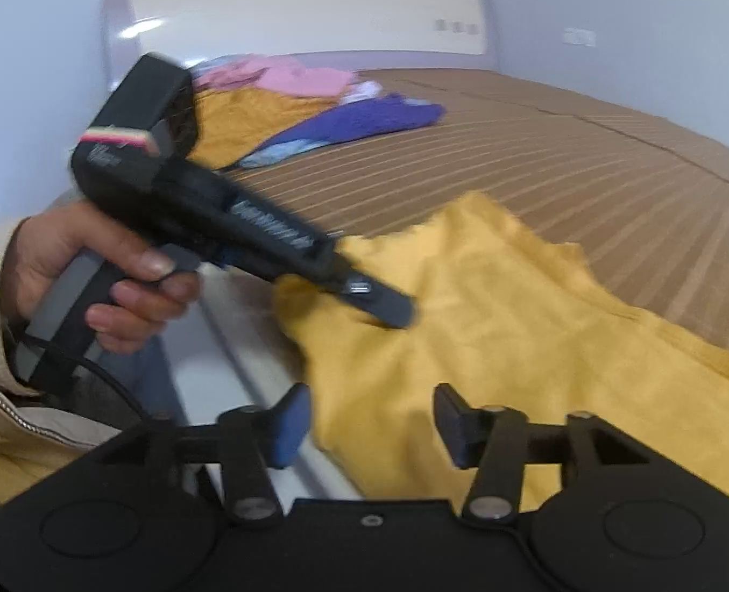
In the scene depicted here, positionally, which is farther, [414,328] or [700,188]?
[700,188]

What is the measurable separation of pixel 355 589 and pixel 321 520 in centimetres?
1.5

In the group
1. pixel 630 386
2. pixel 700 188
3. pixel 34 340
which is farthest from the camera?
pixel 700 188

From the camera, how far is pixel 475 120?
689mm

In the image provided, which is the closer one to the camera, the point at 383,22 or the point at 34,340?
the point at 34,340

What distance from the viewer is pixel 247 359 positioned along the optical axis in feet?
0.75

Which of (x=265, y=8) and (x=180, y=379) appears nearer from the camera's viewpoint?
(x=180, y=379)

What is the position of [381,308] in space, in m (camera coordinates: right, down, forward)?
(0.008, 0.006, 0.181)

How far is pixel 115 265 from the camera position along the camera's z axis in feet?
0.57

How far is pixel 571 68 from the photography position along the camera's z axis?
1.47 metres

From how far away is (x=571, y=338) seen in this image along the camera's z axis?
216mm

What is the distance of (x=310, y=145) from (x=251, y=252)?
421mm

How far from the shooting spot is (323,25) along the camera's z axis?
1.31 metres

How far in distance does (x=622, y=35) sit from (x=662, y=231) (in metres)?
1.57

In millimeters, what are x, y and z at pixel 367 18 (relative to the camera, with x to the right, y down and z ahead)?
(6, -1176, 1389)

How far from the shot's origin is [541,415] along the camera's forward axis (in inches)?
6.82

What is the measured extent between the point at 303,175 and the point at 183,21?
1139mm

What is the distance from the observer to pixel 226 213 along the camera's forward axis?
0.15 m

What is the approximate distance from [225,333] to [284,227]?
11.9cm

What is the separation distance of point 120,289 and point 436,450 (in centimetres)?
17.0

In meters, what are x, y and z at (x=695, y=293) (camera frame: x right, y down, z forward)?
(0.269, -0.003, 0.241)

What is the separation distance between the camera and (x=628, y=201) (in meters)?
0.39

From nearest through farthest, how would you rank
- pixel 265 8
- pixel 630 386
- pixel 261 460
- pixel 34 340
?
pixel 261 460 < pixel 34 340 < pixel 630 386 < pixel 265 8
